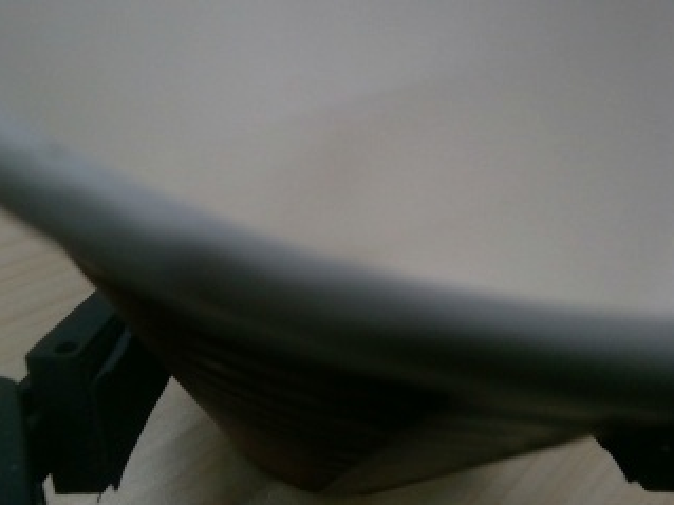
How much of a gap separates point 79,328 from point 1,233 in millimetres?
104

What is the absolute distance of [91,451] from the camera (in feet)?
0.205

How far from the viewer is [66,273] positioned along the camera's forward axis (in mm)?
135

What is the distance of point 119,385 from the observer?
66mm

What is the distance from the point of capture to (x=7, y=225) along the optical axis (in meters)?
0.141

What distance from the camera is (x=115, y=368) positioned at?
6.5cm

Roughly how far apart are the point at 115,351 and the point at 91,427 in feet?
0.036

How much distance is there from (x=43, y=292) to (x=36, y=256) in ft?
0.046

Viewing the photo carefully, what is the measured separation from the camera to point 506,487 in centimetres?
11.7

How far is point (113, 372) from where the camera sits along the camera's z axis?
0.064m

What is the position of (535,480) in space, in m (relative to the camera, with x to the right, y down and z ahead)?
(0.050, 0.058, 0.119)

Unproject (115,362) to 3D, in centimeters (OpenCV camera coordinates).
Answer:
(-3.3, 1.6, 6.5)

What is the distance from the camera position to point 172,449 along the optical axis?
0.110m

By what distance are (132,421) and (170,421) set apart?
0.159ft

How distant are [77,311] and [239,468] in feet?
0.200

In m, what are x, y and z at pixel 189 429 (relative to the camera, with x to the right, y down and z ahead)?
(-0.038, 0.045, 0.113)

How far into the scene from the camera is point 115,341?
0.225 feet
